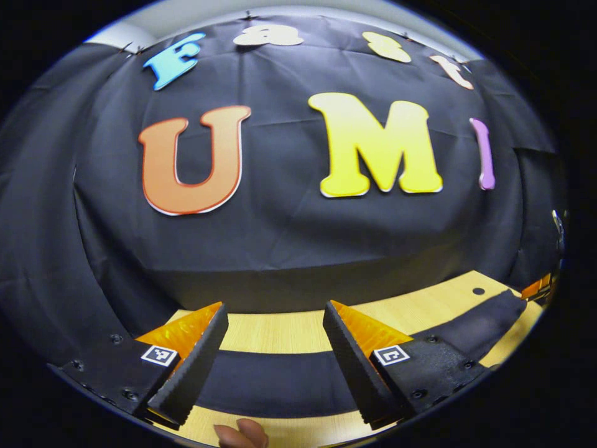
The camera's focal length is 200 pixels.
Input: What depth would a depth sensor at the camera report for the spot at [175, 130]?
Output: 8 inches
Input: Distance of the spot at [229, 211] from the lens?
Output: 10 inches
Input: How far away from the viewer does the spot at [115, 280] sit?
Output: 11 inches
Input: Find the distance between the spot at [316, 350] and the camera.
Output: 10 inches
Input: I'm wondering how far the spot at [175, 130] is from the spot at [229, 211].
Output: 6 inches
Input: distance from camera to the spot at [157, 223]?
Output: 10 inches
